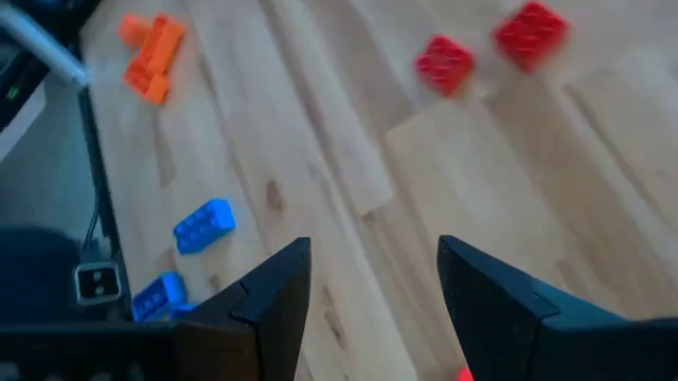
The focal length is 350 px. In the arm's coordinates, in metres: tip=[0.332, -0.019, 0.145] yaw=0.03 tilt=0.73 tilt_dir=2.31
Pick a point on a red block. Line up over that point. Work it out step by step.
Red block: at (443, 64)
Where the gripper would land: (470, 251)
Error right in the image ≈ -0.005 m
Error up in the image ≈ 0.129 m
Image right, in the arm's axes = (cos(yaw), sin(yaw)) = (cos(0.03), sin(0.03)) = (1.000, 0.030)
Image up, in the arm's axes = (-sin(yaw), cos(yaw)) = (-0.030, 1.000)
Move = error right × image right + error up × image up = -0.005 × (1.000, 0.030) + 0.129 × (-0.030, 1.000) = (-0.009, 0.129) m
New position = tip + move = (0.332, -0.019) + (-0.009, 0.129) = (0.323, 0.110) m
Distance to move = √((-0.009)² + 0.129²) = 0.129 m
Already lined up (within 0.02 m)? 0.129 ≥ 0.02, so no
